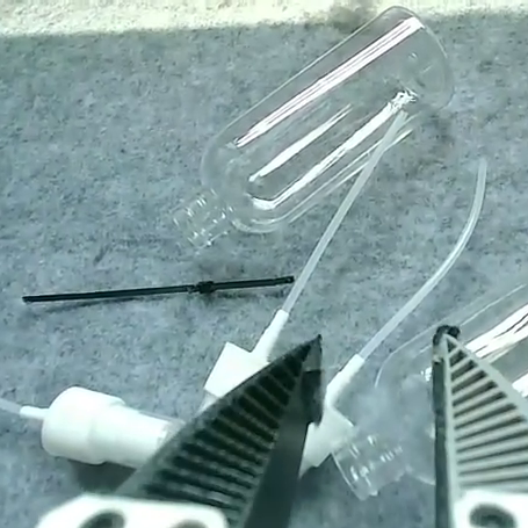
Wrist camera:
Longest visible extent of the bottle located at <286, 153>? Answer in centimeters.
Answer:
About 13.6 centimeters.
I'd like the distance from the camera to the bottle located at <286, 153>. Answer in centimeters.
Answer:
About 21.8 centimeters.
